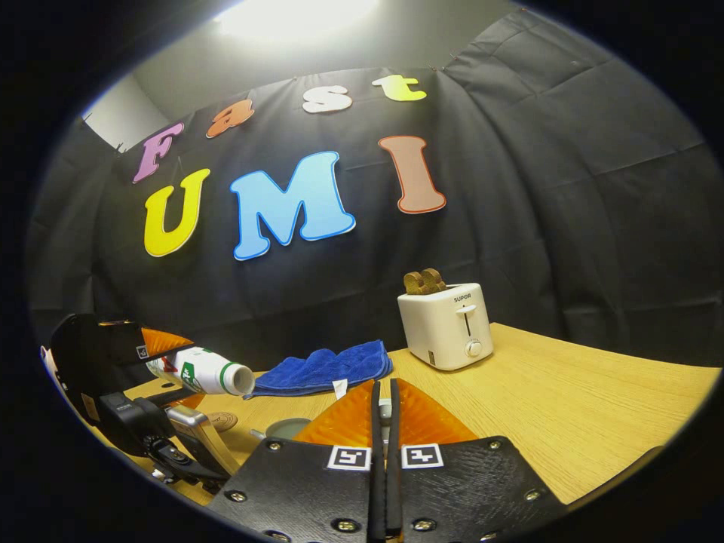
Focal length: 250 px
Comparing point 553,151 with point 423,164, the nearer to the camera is point 553,151.
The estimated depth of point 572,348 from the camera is two hundred seventy-eight millimetres.
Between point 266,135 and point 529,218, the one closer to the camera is point 529,218.
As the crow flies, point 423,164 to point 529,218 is four hundred four millimetres.
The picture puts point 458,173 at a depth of seven hundred twenty-one millimetres.
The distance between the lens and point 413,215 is seven hundred three millimetres.
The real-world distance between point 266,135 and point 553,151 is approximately nine hundred seventy-nine millimetres.
